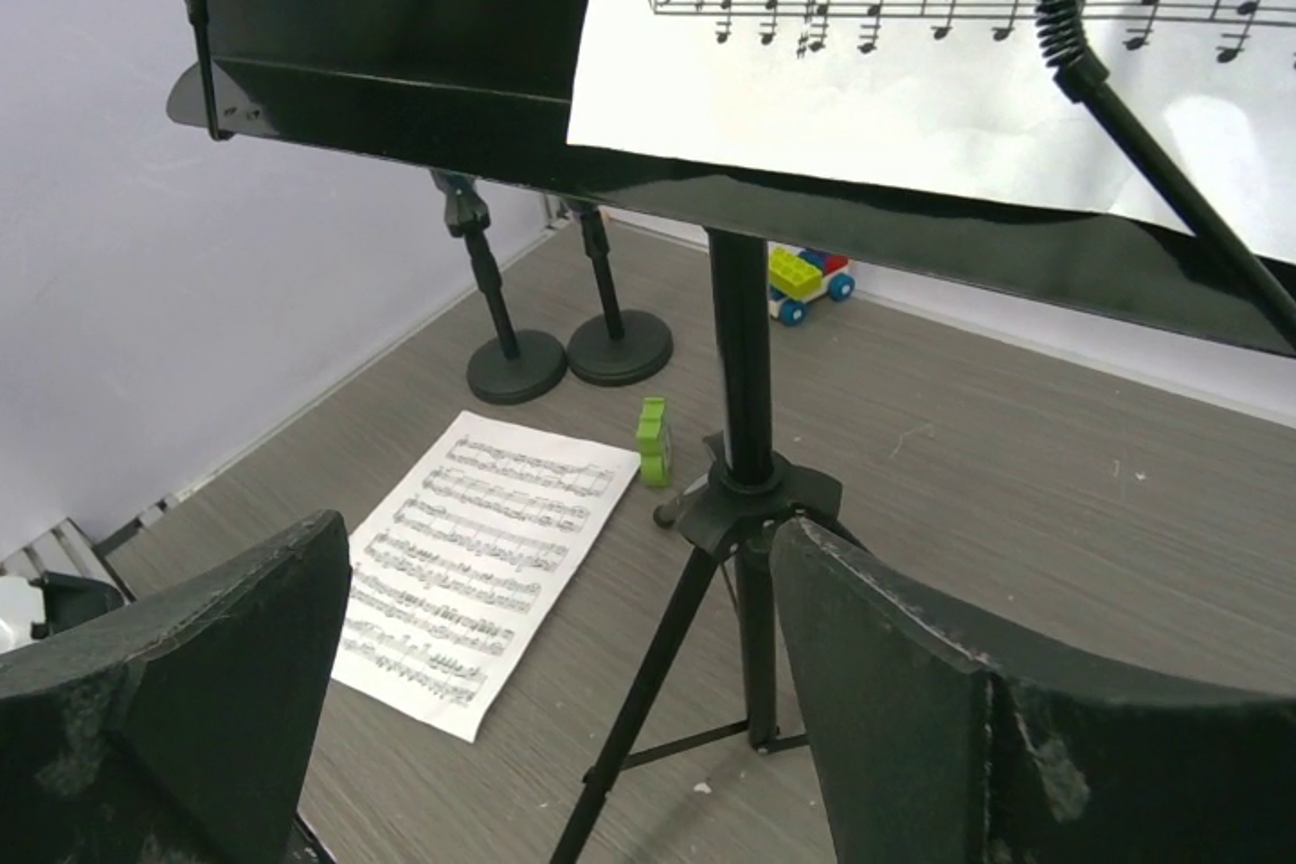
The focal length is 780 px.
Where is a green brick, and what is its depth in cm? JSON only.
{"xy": [652, 441], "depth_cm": 64.3}
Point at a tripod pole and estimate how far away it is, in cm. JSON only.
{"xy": [742, 342], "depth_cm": 27.0}
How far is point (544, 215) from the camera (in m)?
1.113
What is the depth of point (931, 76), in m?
0.133
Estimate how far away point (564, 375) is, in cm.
81.9
